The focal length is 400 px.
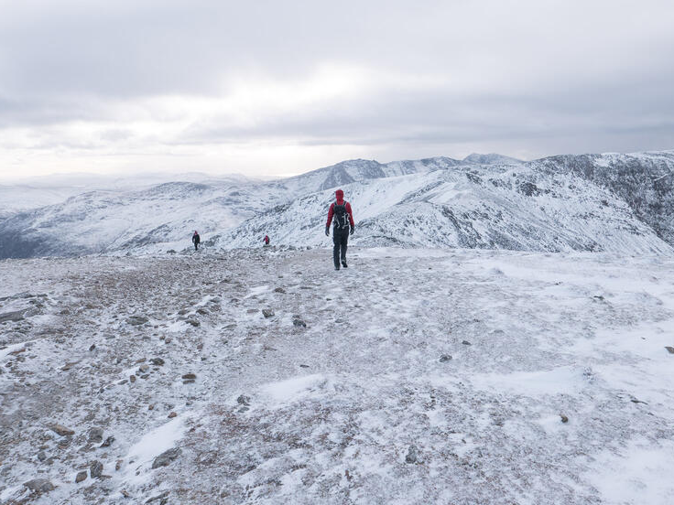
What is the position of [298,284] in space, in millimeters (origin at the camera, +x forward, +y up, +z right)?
(11979, -955, -1157)

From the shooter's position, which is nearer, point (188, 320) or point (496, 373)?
point (496, 373)

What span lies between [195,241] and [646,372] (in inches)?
1217

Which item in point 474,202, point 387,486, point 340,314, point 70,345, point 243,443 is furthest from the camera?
point 474,202

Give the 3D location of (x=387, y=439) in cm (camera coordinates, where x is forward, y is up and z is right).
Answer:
(468, -222, 61)

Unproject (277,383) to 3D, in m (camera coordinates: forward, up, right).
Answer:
(6.33, -2.08, -0.94)

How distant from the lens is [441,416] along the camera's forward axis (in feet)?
16.8

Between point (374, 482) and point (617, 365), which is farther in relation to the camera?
point (617, 365)

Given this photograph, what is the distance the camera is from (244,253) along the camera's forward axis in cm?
1763

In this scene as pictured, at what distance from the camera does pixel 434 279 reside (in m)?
12.0

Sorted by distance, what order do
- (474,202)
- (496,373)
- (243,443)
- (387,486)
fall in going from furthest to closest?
1. (474,202)
2. (496,373)
3. (243,443)
4. (387,486)

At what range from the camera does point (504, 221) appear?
5557 centimetres

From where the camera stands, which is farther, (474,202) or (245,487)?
(474,202)

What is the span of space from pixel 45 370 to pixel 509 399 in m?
7.28

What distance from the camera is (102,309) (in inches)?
375

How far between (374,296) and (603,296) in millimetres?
5686

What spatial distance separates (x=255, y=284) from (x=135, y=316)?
3583 millimetres

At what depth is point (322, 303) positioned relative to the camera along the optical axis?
33.3 feet

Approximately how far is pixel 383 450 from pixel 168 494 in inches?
88.8

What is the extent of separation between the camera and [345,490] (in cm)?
393

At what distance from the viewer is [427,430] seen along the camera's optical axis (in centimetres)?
484

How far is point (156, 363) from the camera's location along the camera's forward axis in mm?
6973

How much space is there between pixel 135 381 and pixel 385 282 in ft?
23.7
